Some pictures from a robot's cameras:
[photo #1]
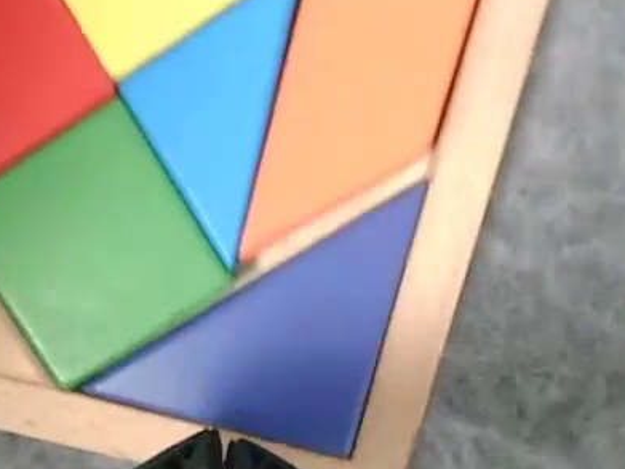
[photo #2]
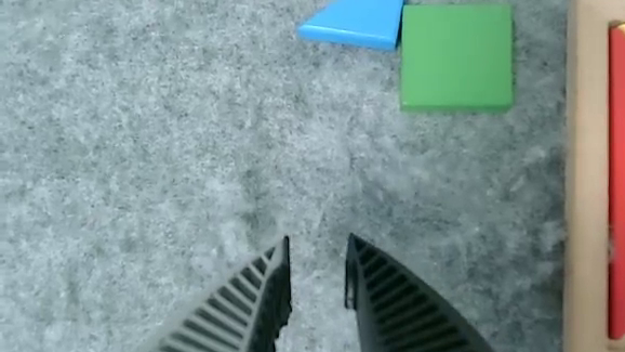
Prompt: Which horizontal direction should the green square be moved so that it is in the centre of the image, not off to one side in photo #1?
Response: right

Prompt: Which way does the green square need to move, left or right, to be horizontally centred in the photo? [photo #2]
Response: left

